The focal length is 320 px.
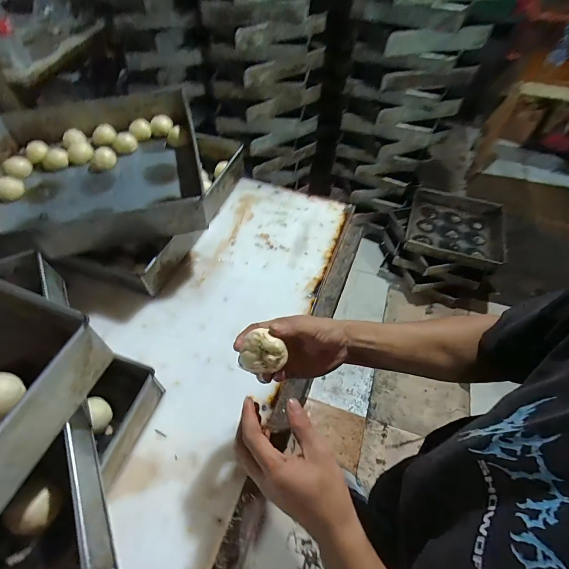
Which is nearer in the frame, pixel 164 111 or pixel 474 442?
pixel 474 442

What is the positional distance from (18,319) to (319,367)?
357mm

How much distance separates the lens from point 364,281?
1.848 m

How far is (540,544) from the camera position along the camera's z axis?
0.195m

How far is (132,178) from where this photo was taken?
0.665 m

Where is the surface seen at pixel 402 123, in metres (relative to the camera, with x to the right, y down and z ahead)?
(0.533, -0.730, 1.557)

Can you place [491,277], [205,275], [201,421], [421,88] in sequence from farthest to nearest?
[491,277]
[421,88]
[205,275]
[201,421]

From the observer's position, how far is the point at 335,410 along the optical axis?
1.394 metres

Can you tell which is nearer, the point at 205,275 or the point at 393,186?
the point at 205,275

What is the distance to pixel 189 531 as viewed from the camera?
14.04 inches

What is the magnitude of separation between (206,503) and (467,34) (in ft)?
5.875

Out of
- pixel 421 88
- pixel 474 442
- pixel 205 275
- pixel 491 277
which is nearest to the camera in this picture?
pixel 474 442

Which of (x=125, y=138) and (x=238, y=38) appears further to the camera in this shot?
(x=238, y=38)

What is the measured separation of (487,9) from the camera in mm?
1348

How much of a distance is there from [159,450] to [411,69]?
1644 millimetres

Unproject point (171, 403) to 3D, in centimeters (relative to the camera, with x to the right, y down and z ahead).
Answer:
(-16.7, 17.6, 45.4)

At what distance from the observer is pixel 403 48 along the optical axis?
4.420 feet

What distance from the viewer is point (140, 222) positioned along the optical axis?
1.707 feet

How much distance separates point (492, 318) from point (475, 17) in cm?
145.6

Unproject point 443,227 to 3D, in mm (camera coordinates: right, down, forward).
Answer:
(826, -294, 1774)

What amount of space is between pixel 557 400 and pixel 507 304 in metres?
1.919

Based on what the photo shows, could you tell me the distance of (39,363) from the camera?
1.079 ft

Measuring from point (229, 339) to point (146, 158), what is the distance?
0.472m
